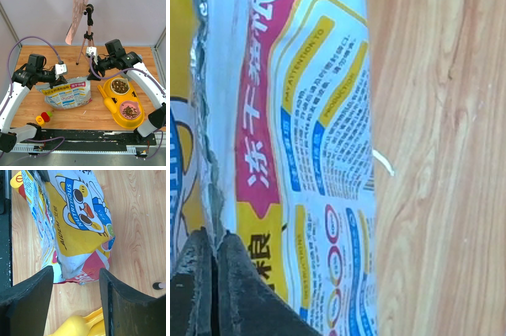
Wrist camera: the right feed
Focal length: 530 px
Q1. When you look at this photo, can you tell me which of the two, the surface at (256,246) or the surface at (345,221), is positioned farther away from the camera that took it?
A1. The surface at (345,221)

Q2. What is the depth value of the bag at (281,103)?
A2. About 20.9 cm

Q3. Depth to the surface at (413,211), please.
A3. About 41.4 cm

